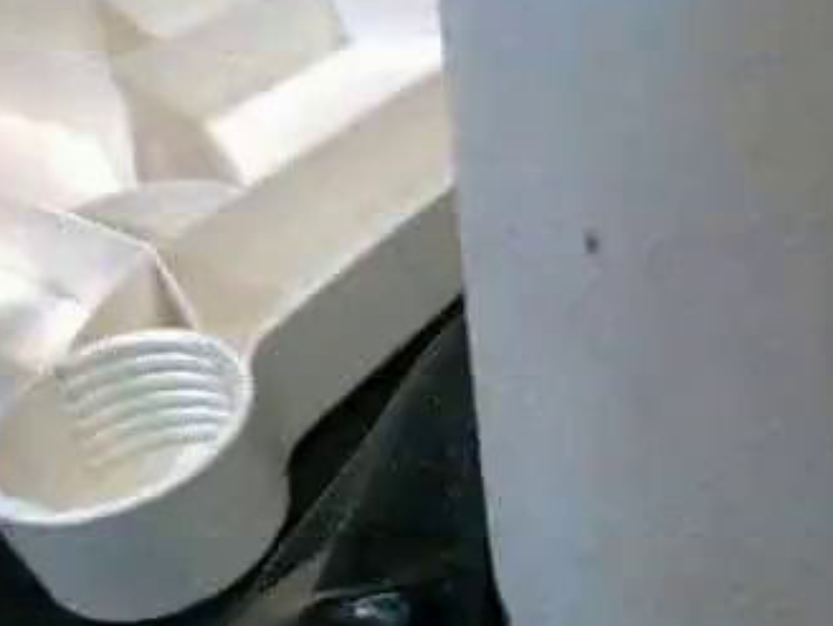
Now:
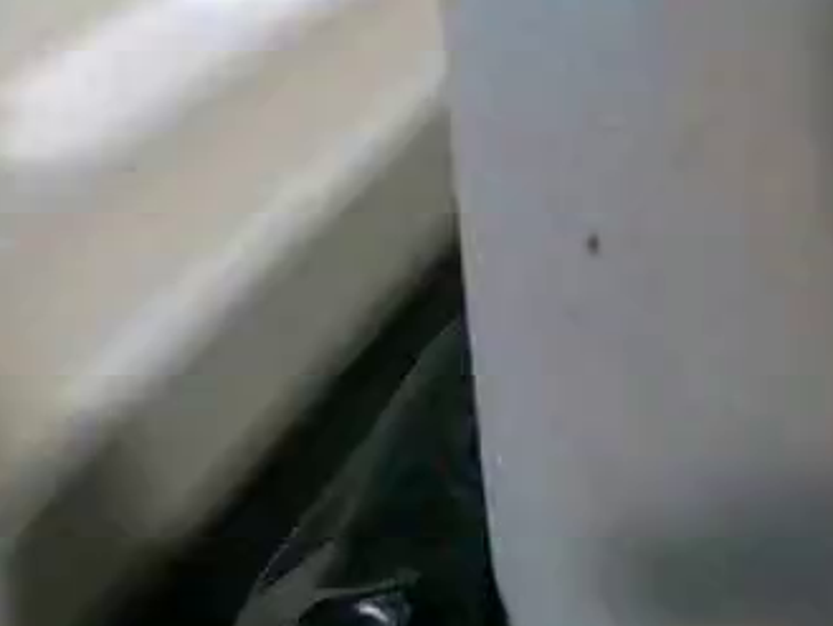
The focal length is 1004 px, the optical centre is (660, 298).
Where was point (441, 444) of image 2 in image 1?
on the gripper
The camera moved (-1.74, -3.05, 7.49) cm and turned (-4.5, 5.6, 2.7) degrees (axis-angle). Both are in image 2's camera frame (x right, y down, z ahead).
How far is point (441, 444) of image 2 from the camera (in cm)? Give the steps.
In image 1: it moves with the camera, so can't triangulate
Depth by eye ≈ 7.6 cm
